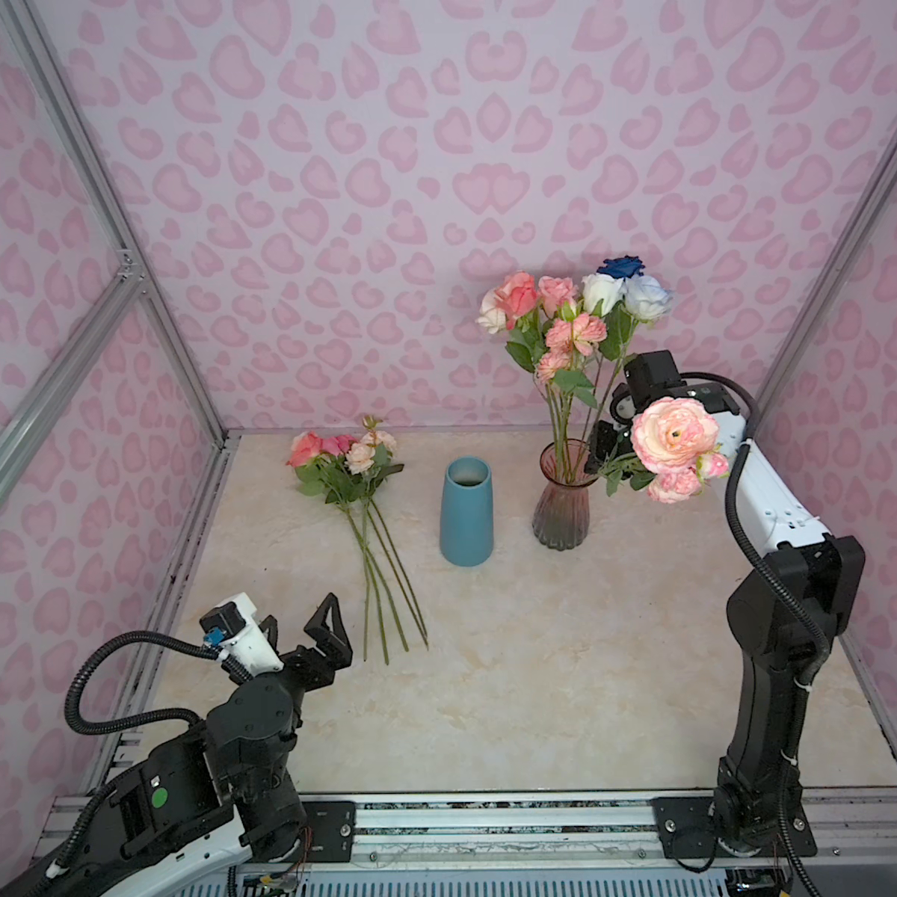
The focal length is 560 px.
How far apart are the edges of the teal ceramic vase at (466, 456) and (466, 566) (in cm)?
23.1
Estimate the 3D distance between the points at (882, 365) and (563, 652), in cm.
69.5
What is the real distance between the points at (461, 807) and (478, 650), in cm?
22.6
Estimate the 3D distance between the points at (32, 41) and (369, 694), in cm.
99.3
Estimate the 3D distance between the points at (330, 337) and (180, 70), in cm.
45.1
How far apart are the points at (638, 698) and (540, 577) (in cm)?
25.0
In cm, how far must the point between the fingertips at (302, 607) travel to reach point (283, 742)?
20.7
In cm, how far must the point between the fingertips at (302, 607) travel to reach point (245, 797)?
22.1
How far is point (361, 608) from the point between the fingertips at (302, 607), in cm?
25.7
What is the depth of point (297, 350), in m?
1.109
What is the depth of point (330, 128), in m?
0.828
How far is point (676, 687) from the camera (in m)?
0.877
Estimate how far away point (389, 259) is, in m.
0.976
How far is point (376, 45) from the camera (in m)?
0.755
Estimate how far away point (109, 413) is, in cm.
91.4
